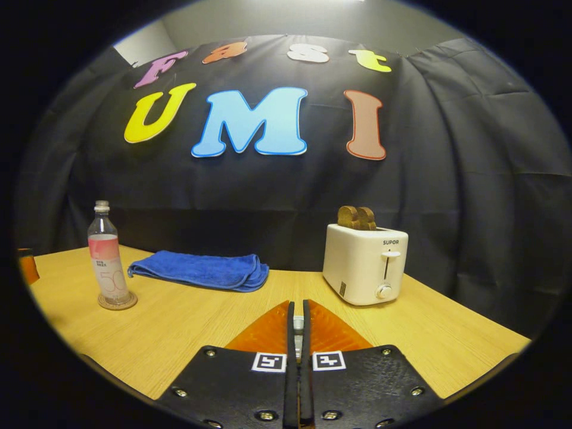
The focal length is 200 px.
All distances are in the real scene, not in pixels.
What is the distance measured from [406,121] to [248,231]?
0.657 meters

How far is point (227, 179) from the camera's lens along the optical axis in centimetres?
49.7

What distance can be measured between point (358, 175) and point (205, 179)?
0.427 meters

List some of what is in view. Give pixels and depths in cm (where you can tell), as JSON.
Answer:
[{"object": "lid", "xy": [298, 326], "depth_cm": 10.1}, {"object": "toaster", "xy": [365, 264], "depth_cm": 28.4}, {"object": "bottle", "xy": [106, 255]}]

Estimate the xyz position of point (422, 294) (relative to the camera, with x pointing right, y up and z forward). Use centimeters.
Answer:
(29.9, -19.8, 30.5)

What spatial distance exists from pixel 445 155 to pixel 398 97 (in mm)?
302

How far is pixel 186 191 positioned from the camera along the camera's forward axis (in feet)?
1.650

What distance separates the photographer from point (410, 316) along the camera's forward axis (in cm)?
23.2

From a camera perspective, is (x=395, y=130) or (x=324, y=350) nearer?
(x=324, y=350)

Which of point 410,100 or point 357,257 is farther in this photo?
point 410,100

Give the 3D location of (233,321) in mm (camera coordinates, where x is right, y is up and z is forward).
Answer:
(-86, -189, 248)

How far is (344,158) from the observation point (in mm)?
490

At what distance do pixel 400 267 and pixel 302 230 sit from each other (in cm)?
27.8

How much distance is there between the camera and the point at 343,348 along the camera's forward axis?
71mm

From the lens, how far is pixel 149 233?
52.1 cm

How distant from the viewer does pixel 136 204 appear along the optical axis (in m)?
0.505

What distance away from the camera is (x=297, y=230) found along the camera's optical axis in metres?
0.502

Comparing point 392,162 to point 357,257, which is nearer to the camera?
point 357,257
